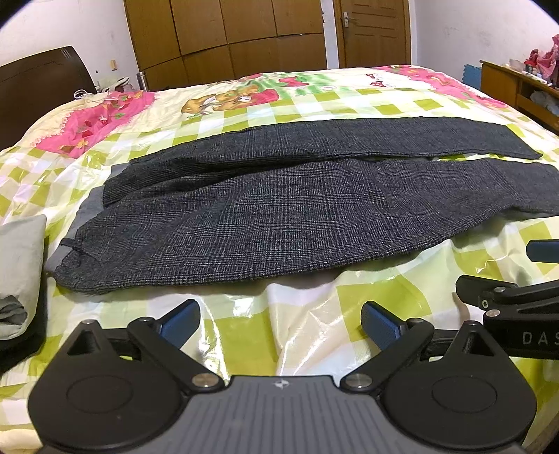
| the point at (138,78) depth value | 137.8cm |
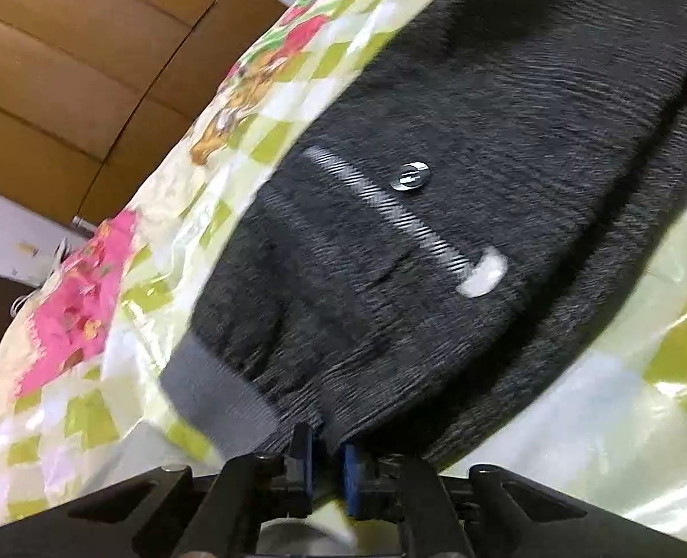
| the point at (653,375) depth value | 9.4cm |
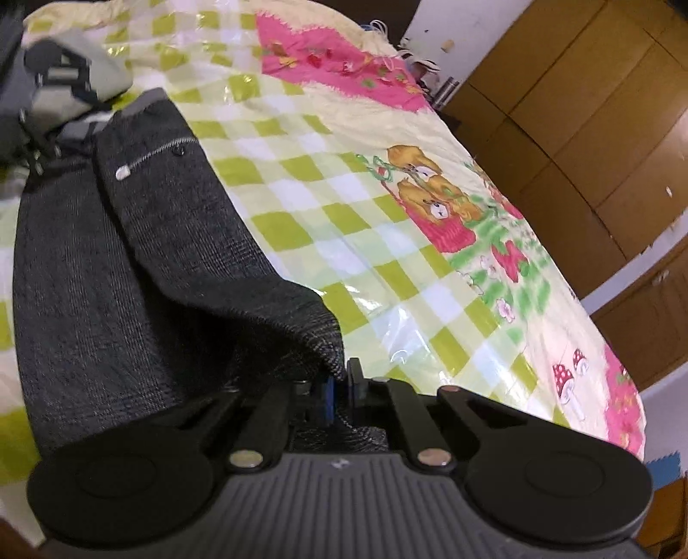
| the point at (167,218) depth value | 24.1cm |
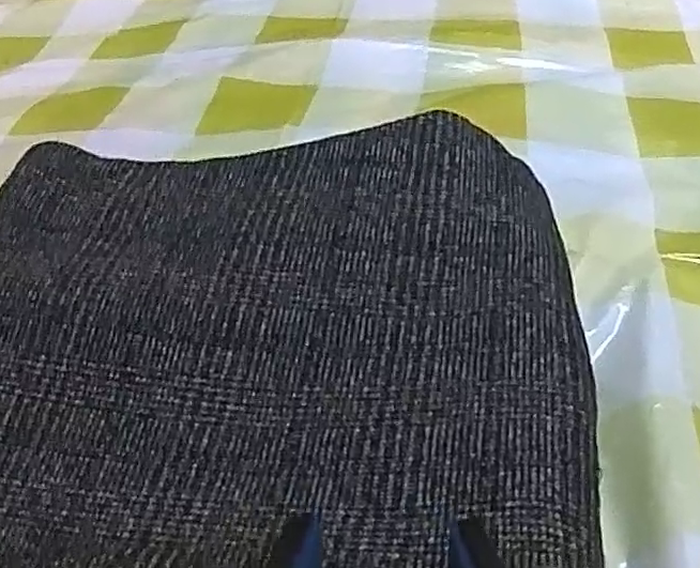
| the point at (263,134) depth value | 39.2cm |
